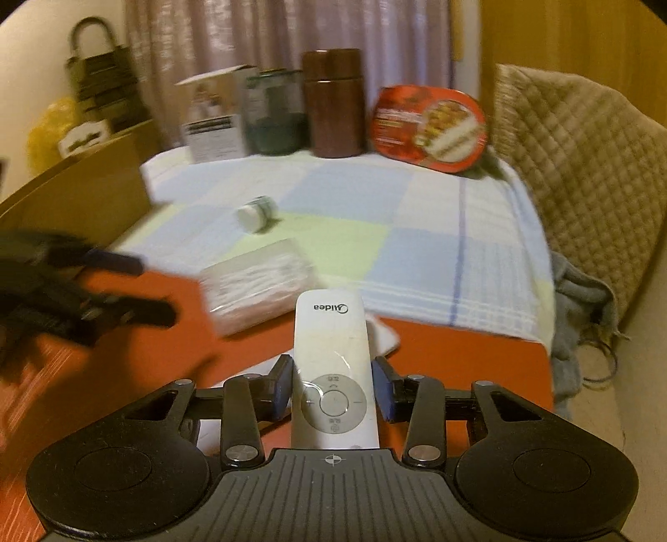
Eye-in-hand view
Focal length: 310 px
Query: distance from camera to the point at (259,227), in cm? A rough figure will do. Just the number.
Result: 33
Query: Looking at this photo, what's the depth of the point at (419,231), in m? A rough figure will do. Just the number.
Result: 0.31
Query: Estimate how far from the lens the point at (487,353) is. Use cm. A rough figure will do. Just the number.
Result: 19
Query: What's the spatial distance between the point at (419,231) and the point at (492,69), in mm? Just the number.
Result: 388
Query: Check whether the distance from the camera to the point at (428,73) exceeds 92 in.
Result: No.
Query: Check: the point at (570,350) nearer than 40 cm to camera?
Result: No.
